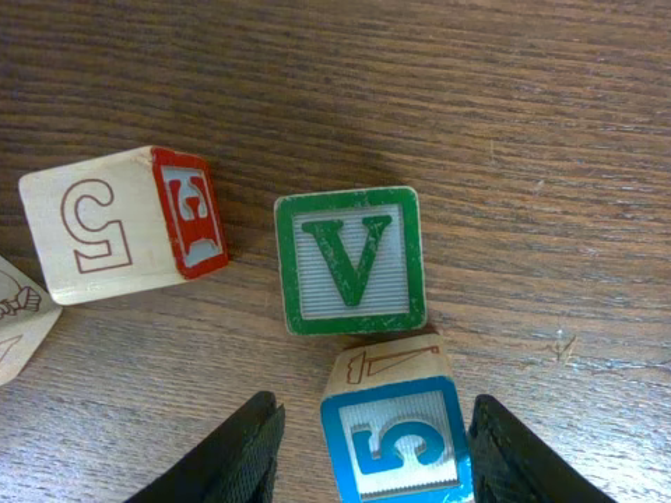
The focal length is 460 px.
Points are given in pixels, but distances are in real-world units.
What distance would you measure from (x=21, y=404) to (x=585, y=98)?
0.604ft

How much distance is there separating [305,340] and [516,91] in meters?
0.088

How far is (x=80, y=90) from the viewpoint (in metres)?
0.130

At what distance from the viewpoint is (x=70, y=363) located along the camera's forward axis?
14.0 cm

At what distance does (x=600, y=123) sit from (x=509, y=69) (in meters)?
0.028

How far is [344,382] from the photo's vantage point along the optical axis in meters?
0.103

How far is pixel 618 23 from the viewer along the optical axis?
0.110 m

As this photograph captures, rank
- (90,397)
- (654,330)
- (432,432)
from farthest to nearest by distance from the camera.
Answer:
(90,397) → (654,330) → (432,432)

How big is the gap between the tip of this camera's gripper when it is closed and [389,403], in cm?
0.5

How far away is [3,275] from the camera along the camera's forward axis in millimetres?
131

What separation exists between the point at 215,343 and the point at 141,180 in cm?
5.4

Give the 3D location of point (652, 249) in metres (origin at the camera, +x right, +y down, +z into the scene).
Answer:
(0.085, -0.001, 0.114)

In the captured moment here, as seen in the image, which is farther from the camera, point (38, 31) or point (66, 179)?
point (38, 31)

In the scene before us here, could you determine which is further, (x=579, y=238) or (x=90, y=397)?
(x=90, y=397)

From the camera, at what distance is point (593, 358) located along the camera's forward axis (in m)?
0.119

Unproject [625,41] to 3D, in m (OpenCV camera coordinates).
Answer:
(0.075, -0.054, 0.110)

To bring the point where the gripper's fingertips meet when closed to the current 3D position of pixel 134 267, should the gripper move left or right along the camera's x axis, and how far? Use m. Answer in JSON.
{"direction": "left", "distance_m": 0.050}

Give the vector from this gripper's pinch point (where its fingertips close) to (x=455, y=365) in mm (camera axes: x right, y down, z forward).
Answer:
(26, -3, 30)

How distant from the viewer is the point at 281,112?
12.3cm

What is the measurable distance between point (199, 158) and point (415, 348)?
0.245 feet

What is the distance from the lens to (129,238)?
0.100 m

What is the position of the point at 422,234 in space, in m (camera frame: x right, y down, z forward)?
(0.024, -0.005, 0.122)

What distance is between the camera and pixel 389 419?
9.6cm

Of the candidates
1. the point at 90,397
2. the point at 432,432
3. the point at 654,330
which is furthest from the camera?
the point at 90,397

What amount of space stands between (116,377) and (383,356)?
0.081m

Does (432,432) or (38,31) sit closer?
(432,432)

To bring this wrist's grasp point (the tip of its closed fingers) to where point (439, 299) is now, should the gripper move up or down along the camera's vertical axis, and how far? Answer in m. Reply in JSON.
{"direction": "up", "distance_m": 0.021}
